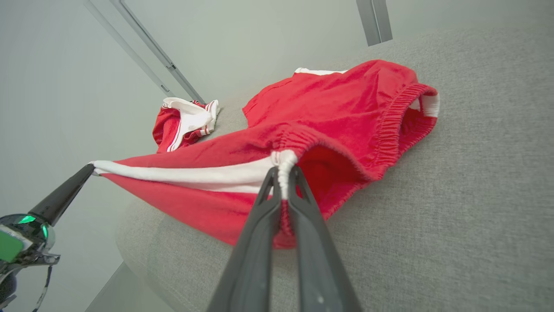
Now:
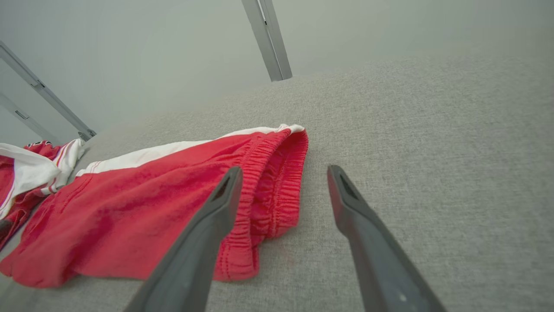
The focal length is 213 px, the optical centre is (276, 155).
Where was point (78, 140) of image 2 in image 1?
[216, 101]
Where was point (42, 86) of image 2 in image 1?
[174, 67]
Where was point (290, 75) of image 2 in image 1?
[389, 38]
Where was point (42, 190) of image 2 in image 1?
[201, 131]
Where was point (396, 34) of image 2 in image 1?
out of view
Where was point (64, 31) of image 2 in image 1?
[192, 19]
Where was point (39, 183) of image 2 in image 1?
[199, 126]
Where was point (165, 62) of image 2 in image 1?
[268, 39]
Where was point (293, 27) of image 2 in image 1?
out of view
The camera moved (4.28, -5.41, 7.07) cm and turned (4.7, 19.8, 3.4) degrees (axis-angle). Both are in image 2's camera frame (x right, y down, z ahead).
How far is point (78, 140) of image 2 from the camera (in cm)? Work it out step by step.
Match in image 1: (216, 101)
Lens distortion: too large to triangulate
Depth by eye ≈ 39.7 cm
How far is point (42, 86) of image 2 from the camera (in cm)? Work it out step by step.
Match in image 1: (174, 67)
Lens distortion: too large to triangulate
Depth by eye ≈ 85.0 cm
